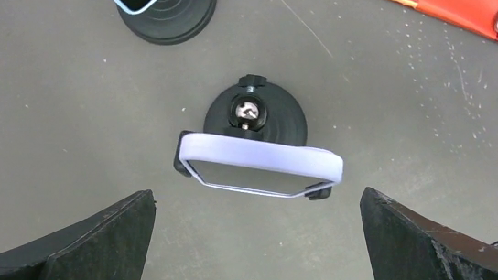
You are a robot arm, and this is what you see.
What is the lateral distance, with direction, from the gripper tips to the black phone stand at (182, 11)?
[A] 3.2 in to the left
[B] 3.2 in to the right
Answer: [A] 3.2 in to the left
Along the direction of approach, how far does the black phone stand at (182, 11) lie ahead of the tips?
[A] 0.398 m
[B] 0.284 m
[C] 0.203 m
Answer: [B] 0.284 m
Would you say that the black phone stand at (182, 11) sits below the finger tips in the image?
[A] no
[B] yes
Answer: [A] no
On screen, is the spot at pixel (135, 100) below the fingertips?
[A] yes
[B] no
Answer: [B] no
